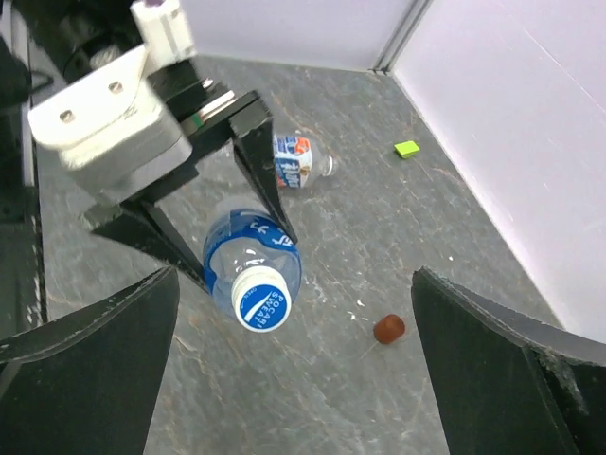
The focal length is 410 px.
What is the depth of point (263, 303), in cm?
20.9
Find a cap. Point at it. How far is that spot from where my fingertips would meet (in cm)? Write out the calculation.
Where the fingertips would meet: at (294, 275), depth ≈ 15.0 cm
Cap: at (260, 294), depth ≈ 20.8 cm
Ahead = object depth - fingertip depth = 20.8 - 15.0 = 5.8 cm
Right of the fingertips ≈ -1.8 cm
Down from the fingertips ≈ 1.6 cm
Total distance = √(ahead² + right² + down²) = √(5.8² + (-1.8)² + 1.6²) = 6.3 cm
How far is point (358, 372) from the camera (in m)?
0.477
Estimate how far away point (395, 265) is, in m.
0.594
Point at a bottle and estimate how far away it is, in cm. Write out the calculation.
Position in the image: (252, 261)
Edges: (203, 249), (300, 279)
Apparent size = √((300 - 203)² + (279 - 249)²) = 102 px
Real size ≈ 6.4 cm
Distance = focal length × real size / apparent size = 410 × 6.4 / 102 = 25.7 cm
